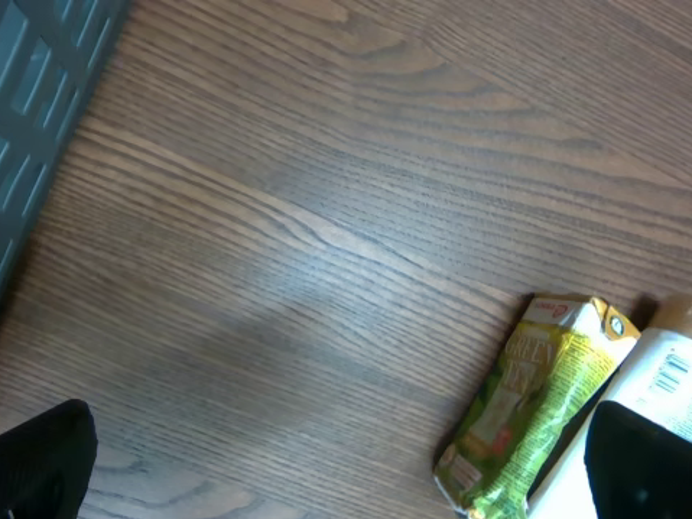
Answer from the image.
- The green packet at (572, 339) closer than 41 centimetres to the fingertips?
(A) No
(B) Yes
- (B)
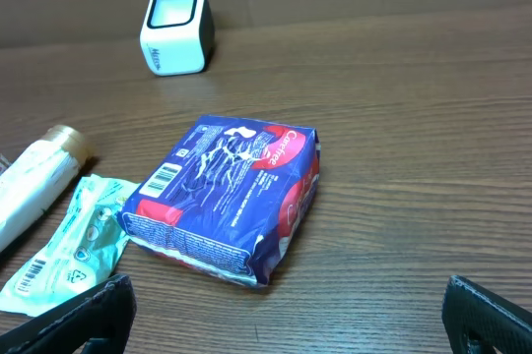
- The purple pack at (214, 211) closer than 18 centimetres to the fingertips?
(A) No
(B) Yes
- (B)
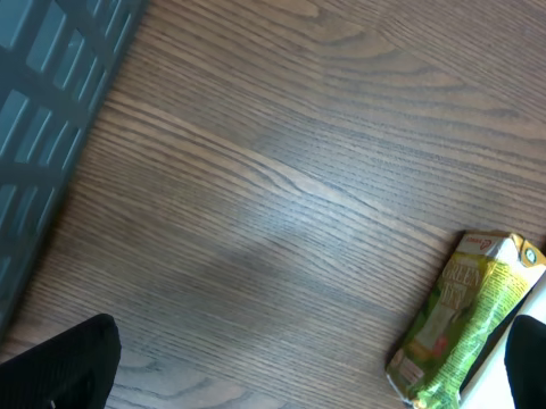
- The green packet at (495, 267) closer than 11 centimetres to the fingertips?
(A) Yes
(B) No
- (B)
